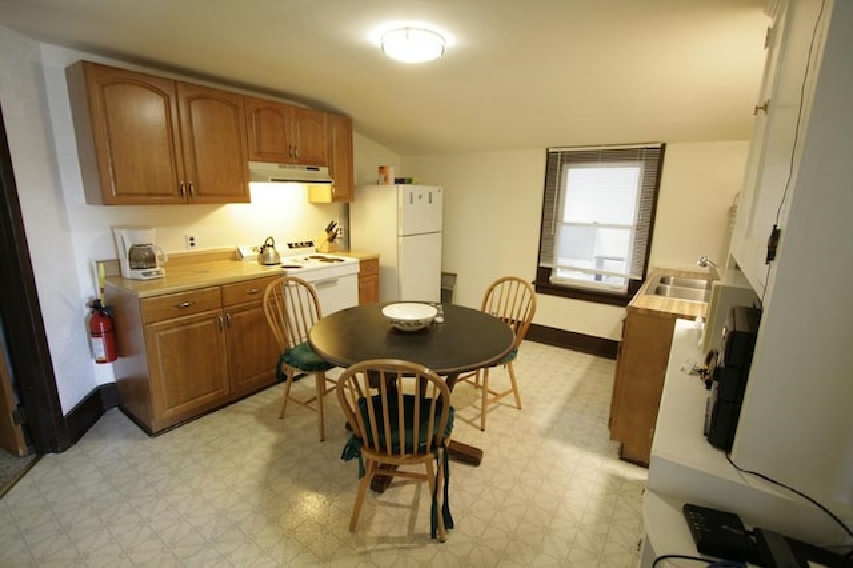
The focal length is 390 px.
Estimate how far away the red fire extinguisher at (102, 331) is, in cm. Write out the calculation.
Opposite edges: (97, 299), (105, 363)
Actual span: about 39.8 cm
Apparent span = sqrt((105 - 97)^2 + (363 - 299)^2) = 64 px
Depth = focal length * actual span / apparent span = 390 * 39.8 / 64 = 242.5 cm
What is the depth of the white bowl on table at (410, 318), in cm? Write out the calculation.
Opposite edges: (381, 313), (439, 314)
Actual span: about 30.9 cm
Apparent span = sqrt((439 - 381)^2 + (314 - 313)^2) = 58 px
Depth = focal length * actual span / apparent span = 390 * 30.9 / 58 = 207.8 cm
